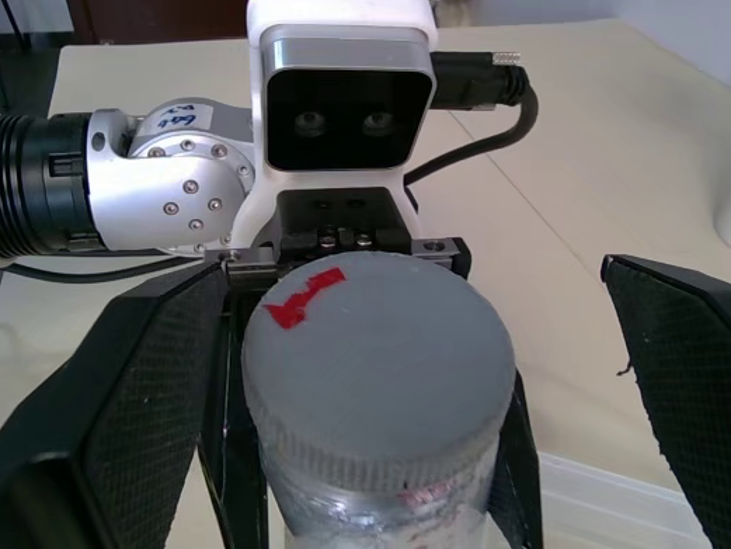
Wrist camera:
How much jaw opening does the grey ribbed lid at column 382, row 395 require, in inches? 1.6 inches
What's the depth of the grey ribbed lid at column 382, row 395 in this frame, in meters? 0.080 meters
